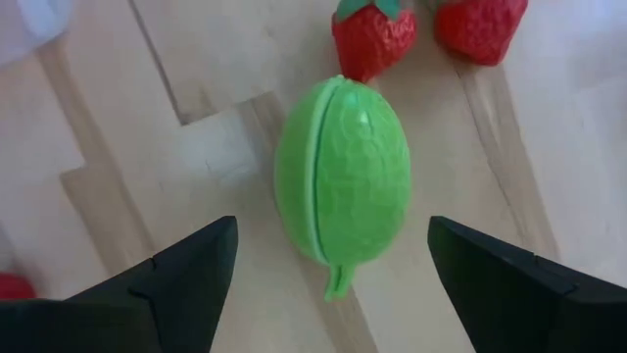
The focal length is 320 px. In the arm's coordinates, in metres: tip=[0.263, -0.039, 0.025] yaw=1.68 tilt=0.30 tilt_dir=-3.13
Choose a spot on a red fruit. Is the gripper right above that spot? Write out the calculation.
Red fruit: at (477, 24)
Where the gripper would land: (342, 229)
Offset right in the image ≈ 0.053 m
Offset up in the image ≈ 0.076 m
Image right, in the arm's axes = (cos(yaw), sin(yaw)) = (cos(1.68), sin(1.68)) = (-0.109, 0.994)
Image up, in the arm's axes = (-sin(yaw), cos(yaw)) = (-0.994, -0.109)
Move = offset right * image right + offset up * image up = 0.053 * (-0.109, 0.994) + 0.076 * (-0.994, -0.109) = (-0.081, 0.044) m
Target = tip + move = (0.263, -0.039) + (-0.081, 0.044) = (0.182, 0.005) m
Distance to move = sqrt((-0.081)^2 + 0.044^2) = 0.092 m
Lined up (within 0.02 m)? 0.092 >= 0.02, so no
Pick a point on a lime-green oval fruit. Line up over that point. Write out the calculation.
Lime-green oval fruit: at (343, 167)
Where the gripper would land: (342, 229)
Offset right in the image ≈ -0.001 m
Offset up in the image ≈ 0.021 m
Image right, in the arm's axes = (cos(yaw), sin(yaw)) = (cos(1.68), sin(1.68)) = (-0.109, 0.994)
Image up, in the arm's axes = (-sin(yaw), cos(yaw)) = (-0.994, -0.109)
Move = offset right * image right + offset up * image up = -0.001 * (-0.109, 0.994) + 0.021 * (-0.994, -0.109) = (-0.021, -0.003) m
Target = tip + move = (0.263, -0.039) + (-0.021, -0.003) = (0.242, -0.042) m
Distance to move = sqrt((-0.021)^2 + (-0.003)^2) = 0.021 m
Lined up already (within 0.02 m)? 0.021 >= 0.02, so no
